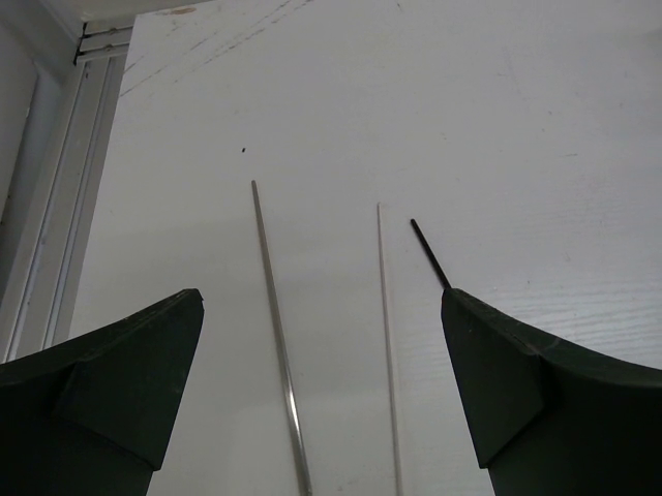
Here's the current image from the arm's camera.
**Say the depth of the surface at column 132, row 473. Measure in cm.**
9.8 cm, roughly.

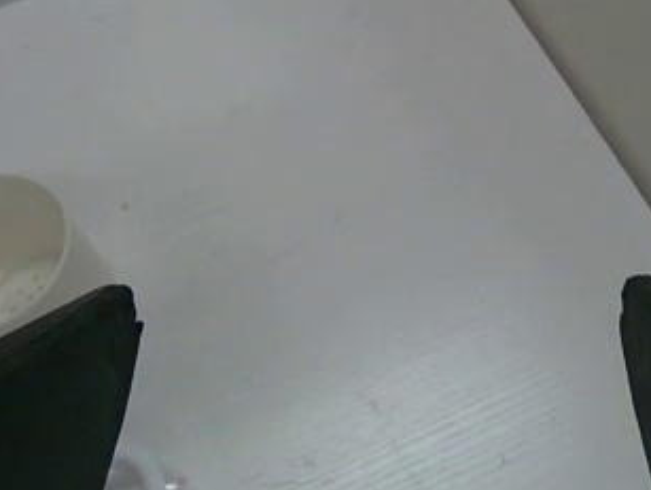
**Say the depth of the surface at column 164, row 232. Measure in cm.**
46.9 cm, roughly.

